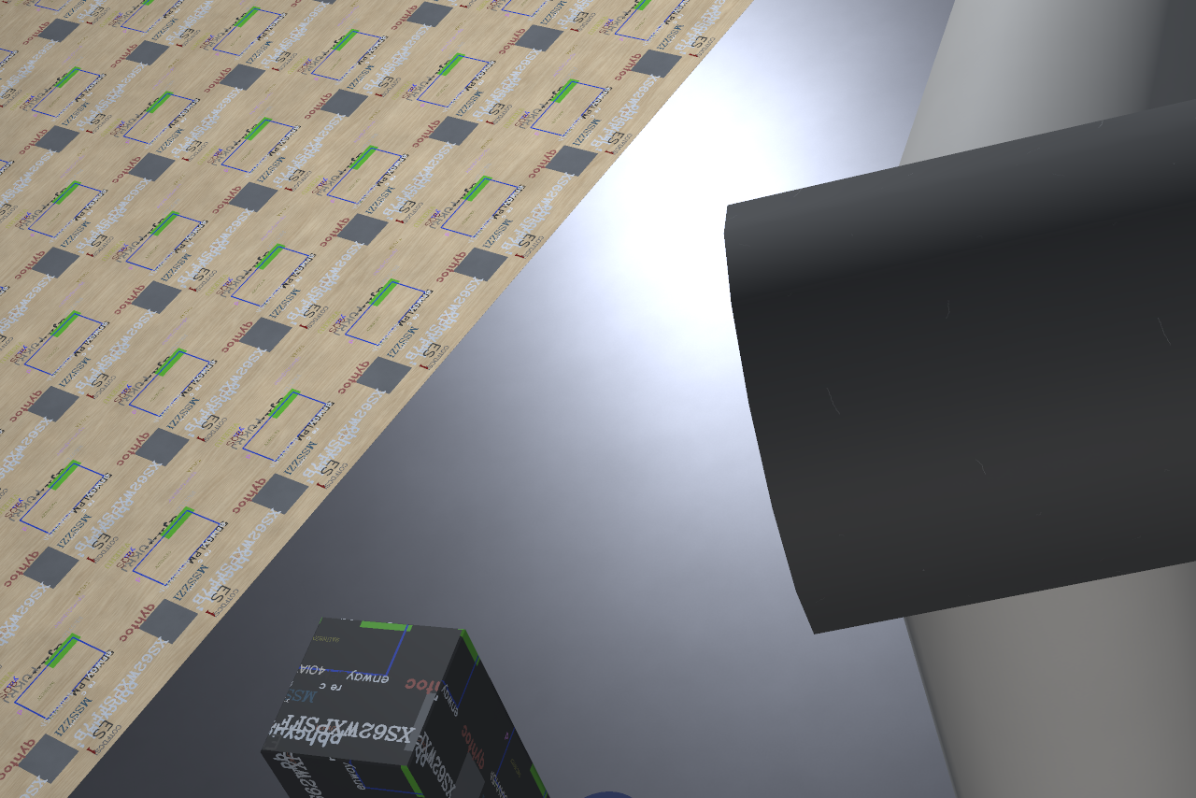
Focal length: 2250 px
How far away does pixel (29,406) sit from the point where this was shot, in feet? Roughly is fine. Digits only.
9
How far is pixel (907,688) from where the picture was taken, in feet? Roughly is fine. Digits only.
4
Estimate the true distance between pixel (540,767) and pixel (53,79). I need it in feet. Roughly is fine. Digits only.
8
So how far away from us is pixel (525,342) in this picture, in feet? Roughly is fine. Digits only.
4
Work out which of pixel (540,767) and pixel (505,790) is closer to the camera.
pixel (505,790)
